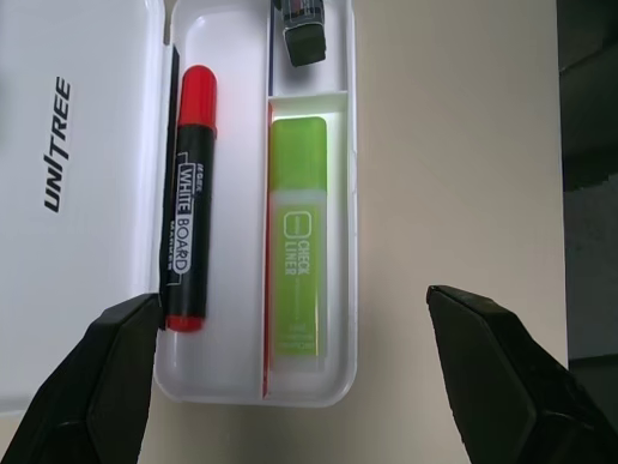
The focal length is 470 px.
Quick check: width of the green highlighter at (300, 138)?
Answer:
2.4 cm
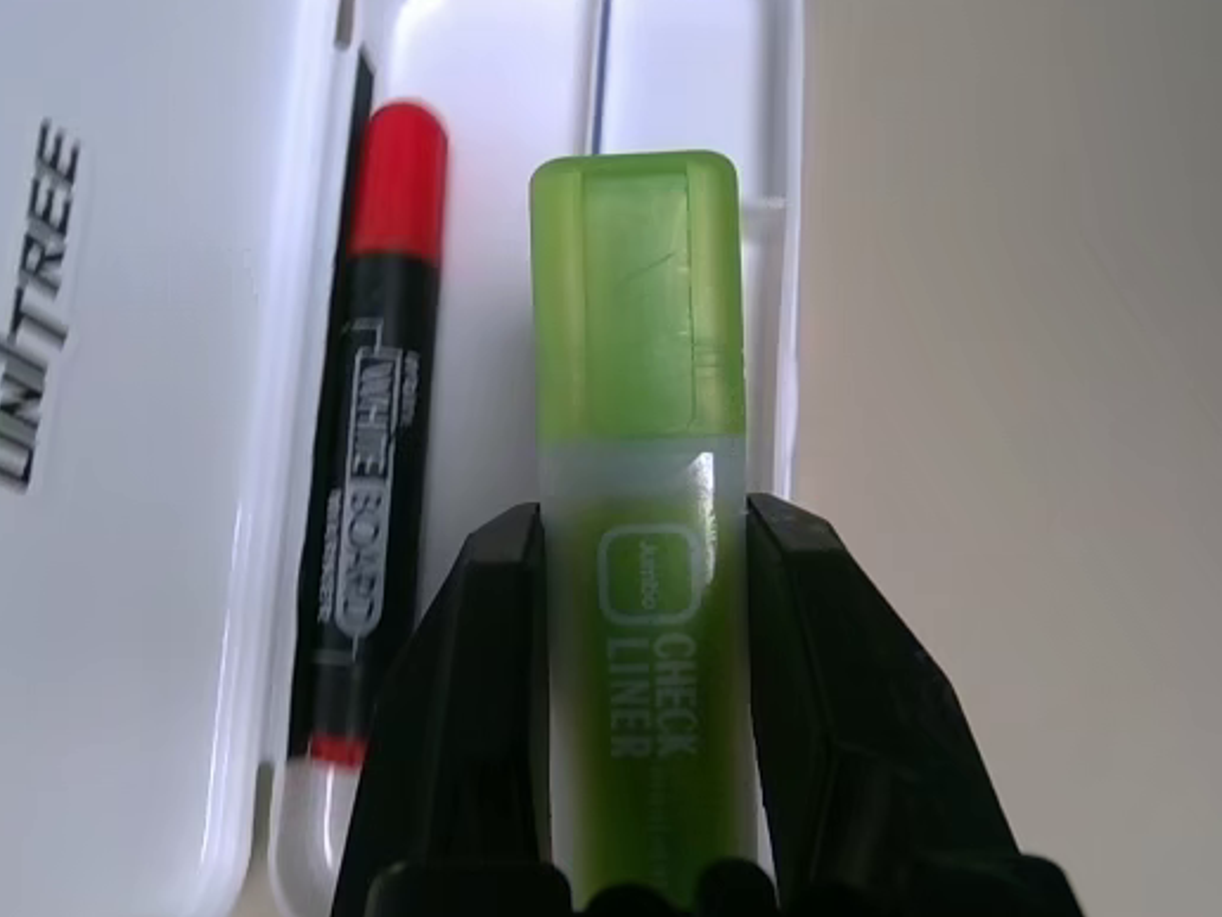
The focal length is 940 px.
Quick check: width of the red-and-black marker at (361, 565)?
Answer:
1.9 cm
